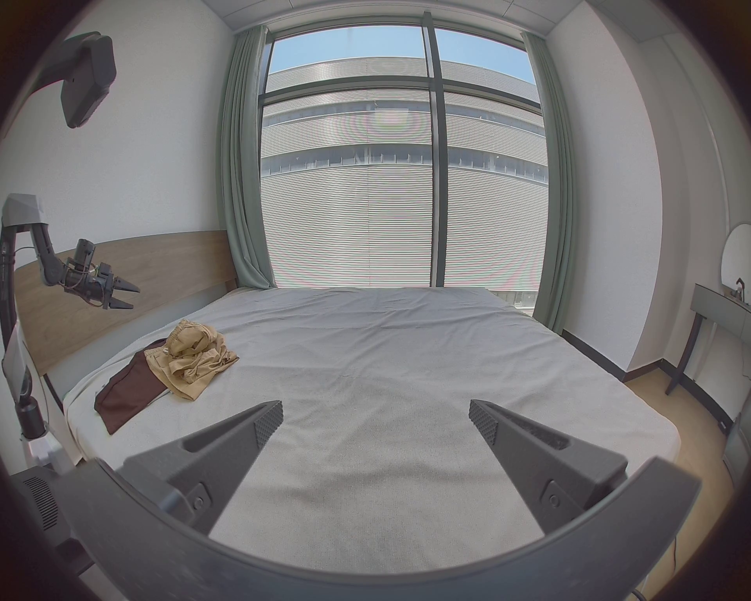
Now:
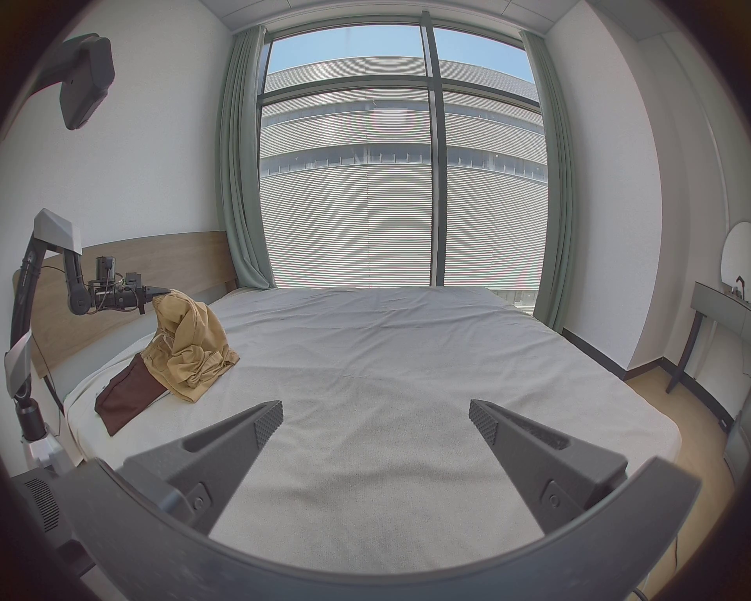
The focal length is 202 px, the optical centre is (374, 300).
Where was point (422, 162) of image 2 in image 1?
[423, 163]
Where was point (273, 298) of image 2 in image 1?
[273, 298]
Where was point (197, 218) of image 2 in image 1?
[198, 217]
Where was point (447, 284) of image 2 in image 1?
[447, 285]
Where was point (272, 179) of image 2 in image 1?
[272, 179]
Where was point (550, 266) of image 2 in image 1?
[550, 268]
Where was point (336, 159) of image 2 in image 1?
[337, 159]
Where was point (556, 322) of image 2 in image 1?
[556, 323]
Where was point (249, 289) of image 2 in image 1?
[249, 289]
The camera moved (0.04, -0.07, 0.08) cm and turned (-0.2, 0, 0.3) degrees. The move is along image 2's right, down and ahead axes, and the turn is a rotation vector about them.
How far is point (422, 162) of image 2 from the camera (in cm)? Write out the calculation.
Match in image 1: (423, 163)
Lens distortion: too large to triangulate
Depth ≈ 134.2 cm
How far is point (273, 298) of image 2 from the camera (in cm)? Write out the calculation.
Match in image 1: (273, 298)
Lens distortion: small
With the camera's turn undone = (273, 298) rotated by (0.2, 0, -0.3) degrees = (273, 298)
Shift in x = 273 - 273 = 0 px, too small to triangulate
Depth ≈ 122.6 cm
